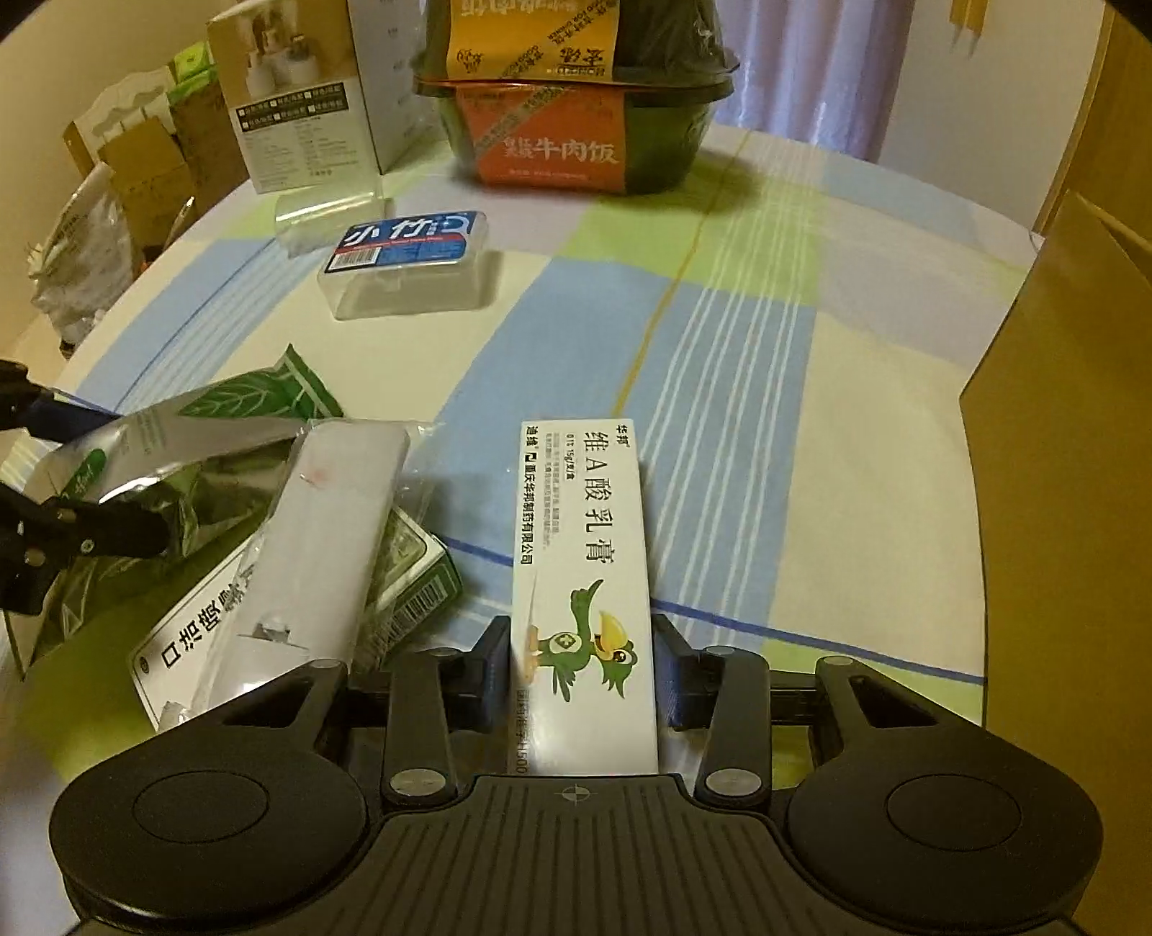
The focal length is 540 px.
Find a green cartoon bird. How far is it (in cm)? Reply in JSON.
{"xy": [566, 651], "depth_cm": 12.4}
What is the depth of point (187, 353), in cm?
25.3
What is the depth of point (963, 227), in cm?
32.1
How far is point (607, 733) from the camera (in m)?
0.114
